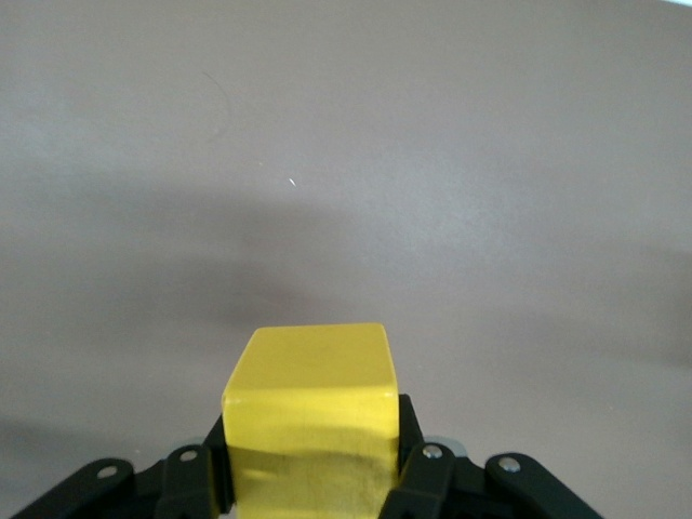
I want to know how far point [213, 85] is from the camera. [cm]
34.4 centimetres
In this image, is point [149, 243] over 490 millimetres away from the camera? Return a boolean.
false
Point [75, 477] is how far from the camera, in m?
0.104 metres
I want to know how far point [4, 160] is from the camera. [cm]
34.7 centimetres
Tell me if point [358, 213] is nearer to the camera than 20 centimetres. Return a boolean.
false
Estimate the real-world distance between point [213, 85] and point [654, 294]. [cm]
42.3 centimetres
